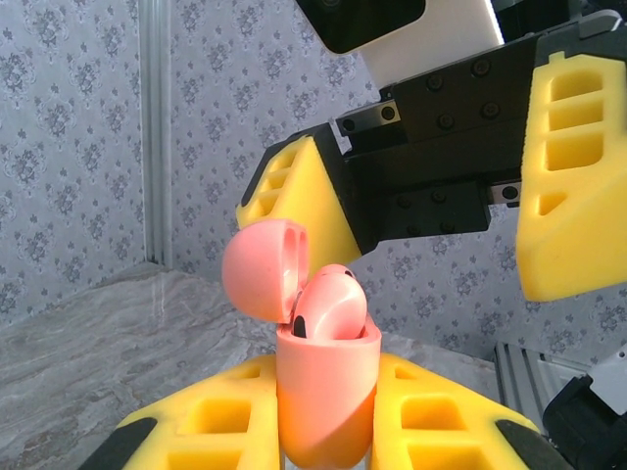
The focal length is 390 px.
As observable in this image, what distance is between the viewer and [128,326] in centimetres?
60.9

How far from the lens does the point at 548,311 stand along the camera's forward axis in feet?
2.168

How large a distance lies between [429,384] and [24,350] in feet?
2.091

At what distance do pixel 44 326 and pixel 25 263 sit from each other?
10.5cm

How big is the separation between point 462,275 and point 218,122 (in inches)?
21.71

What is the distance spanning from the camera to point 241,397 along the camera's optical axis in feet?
0.221

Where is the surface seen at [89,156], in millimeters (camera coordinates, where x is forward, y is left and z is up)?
(672, 392, 139)

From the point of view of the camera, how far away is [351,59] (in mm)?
655

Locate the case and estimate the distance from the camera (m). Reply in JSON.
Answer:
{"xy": [325, 393], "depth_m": 0.065}

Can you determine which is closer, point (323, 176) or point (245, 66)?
point (323, 176)

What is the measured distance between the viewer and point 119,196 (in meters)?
0.758

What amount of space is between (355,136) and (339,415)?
4.60 inches

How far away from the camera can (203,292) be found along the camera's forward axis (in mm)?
737

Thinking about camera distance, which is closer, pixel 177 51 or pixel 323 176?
pixel 323 176

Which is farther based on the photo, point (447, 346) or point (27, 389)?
point (447, 346)

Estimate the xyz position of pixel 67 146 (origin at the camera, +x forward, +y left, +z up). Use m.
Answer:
(0.624, 0.401, 0.146)

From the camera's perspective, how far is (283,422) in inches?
2.75

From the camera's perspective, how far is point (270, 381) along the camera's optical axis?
7.3 centimetres
